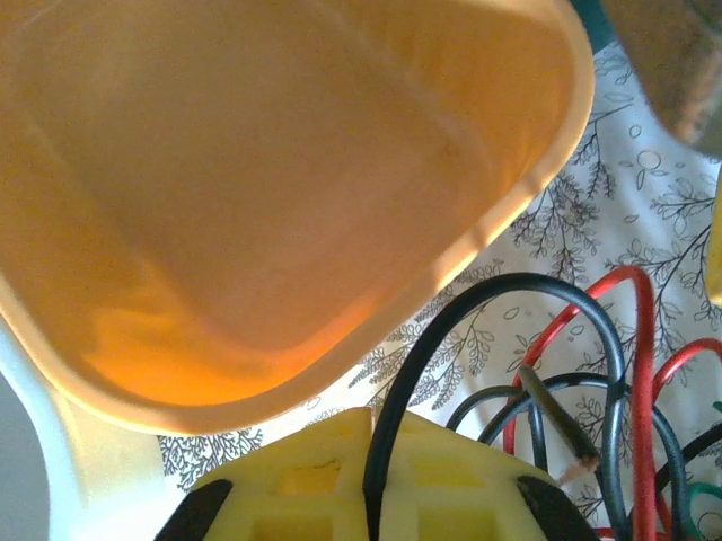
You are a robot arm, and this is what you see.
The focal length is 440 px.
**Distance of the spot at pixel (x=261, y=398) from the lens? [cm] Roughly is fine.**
10

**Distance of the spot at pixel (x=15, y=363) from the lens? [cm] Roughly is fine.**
10

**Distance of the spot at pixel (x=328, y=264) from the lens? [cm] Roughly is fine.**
17

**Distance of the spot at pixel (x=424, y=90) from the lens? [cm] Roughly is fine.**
18

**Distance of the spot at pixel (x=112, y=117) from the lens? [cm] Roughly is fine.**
19

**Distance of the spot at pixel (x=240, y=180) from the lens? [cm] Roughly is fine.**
18

